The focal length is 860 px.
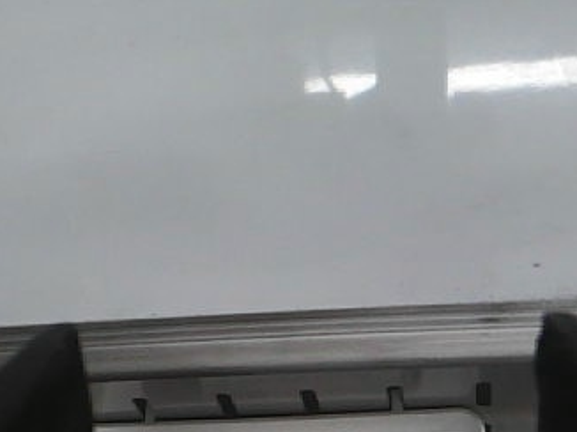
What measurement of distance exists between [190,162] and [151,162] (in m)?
0.01

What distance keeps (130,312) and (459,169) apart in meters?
0.12

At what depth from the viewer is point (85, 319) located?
0.973 feet

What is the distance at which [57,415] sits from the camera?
99 millimetres

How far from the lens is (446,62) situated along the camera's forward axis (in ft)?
0.85

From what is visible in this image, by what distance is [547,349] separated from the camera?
10.6cm

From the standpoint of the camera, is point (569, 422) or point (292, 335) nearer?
point (569, 422)

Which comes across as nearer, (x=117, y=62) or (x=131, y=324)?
(x=117, y=62)

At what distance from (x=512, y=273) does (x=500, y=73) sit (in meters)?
0.06

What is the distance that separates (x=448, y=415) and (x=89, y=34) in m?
0.24

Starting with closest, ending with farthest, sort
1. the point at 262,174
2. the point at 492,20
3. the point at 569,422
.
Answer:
the point at 569,422 < the point at 492,20 < the point at 262,174

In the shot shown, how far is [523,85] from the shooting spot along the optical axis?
258mm

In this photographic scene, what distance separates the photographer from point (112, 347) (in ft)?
0.97

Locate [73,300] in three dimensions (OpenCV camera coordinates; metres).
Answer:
(-0.072, 0.028, 0.296)

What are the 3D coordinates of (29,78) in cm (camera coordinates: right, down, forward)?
(-8.3, -4.4, 27.9)

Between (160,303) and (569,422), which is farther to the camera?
(160,303)

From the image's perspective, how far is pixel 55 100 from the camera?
280 mm

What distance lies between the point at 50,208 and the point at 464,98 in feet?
0.46

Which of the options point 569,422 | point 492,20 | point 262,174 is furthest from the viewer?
point 262,174

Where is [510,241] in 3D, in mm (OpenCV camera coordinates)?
(69, 8, 270)

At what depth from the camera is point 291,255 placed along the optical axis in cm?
28.1

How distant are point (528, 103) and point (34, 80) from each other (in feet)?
0.51

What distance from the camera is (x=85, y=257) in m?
0.29
